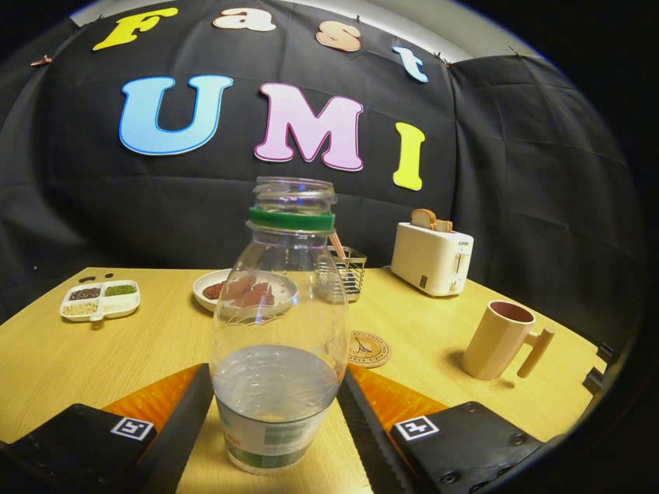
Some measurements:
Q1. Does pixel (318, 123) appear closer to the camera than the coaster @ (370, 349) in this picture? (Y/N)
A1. N.

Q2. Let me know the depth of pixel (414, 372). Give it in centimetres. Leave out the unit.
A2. 26.9

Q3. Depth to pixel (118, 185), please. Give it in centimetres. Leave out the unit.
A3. 43.4

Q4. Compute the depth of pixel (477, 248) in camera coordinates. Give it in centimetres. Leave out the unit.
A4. 105.8

